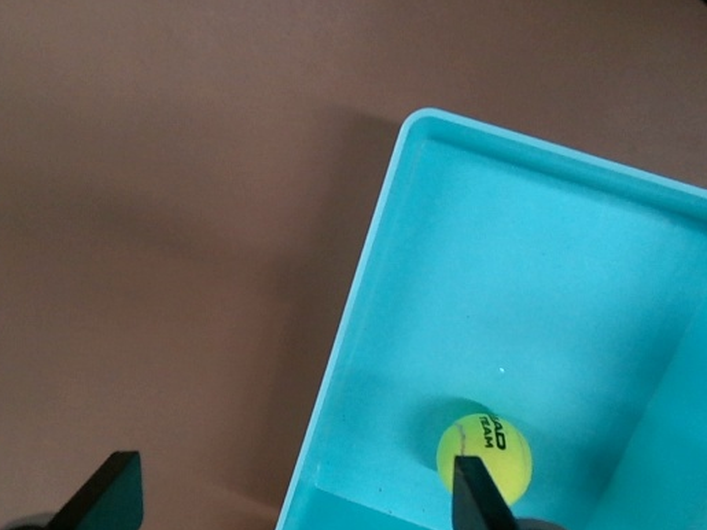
### How far are the gripper fingertips from the blue bin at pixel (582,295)?
A) 10.8 cm B) 28.2 cm C) 17.5 cm
B

### Q: lateral offset of the yellow-green tennis ball from the end effector's fingertips.
A) right 11.4 cm B) left 11.4 cm
A

### How far to go forward till I'm level with the yellow-green tennis ball?
A) 36.5 cm B) 18.8 cm
B

